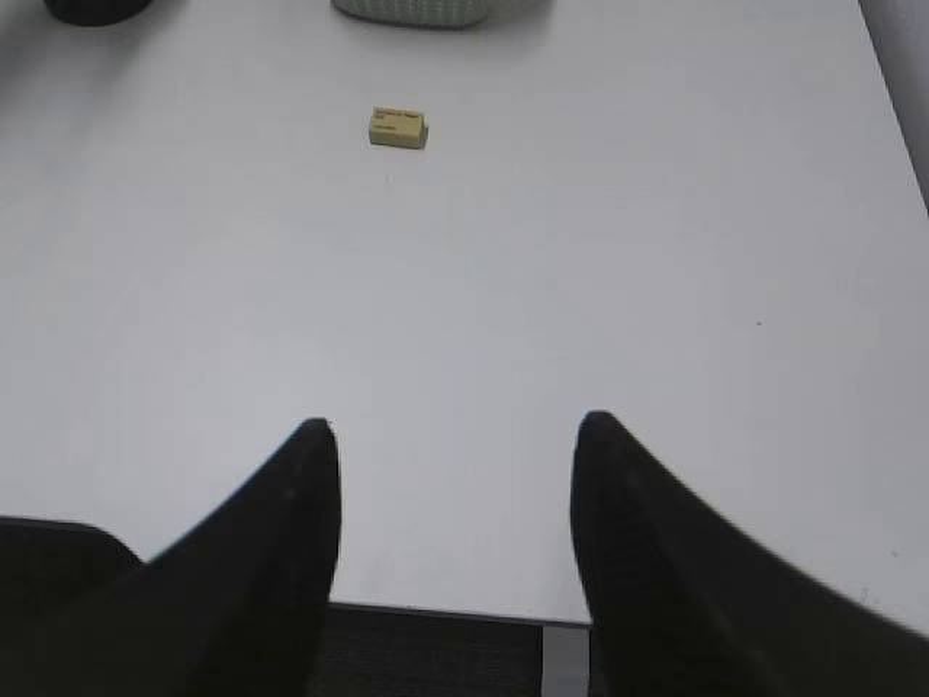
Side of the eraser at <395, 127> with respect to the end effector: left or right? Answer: left
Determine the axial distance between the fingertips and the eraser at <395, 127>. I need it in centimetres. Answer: 34.6
